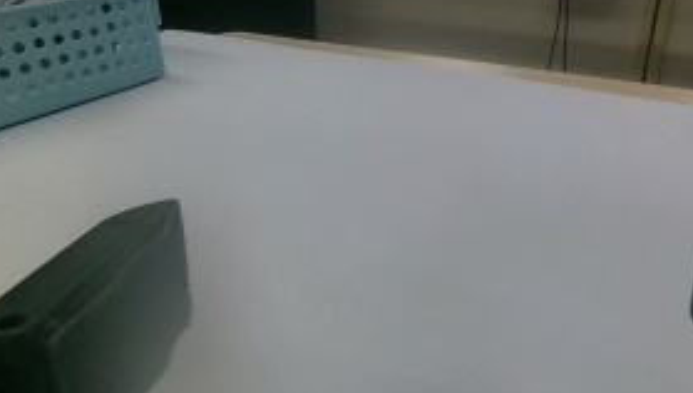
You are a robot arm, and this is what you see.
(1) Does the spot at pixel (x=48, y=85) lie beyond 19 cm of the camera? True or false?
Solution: true
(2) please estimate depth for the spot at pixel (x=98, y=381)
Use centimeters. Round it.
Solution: Roughly 7 cm from the viewpoint.
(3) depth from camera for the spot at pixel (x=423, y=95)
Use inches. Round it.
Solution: The depth is 17 in.
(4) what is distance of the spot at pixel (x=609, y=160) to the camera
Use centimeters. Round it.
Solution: Maybe 31 cm.
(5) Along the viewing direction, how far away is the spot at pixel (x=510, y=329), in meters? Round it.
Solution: Estimated at 0.20 m.
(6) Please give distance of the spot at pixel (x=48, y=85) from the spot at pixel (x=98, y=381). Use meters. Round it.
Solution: It's about 0.44 m.
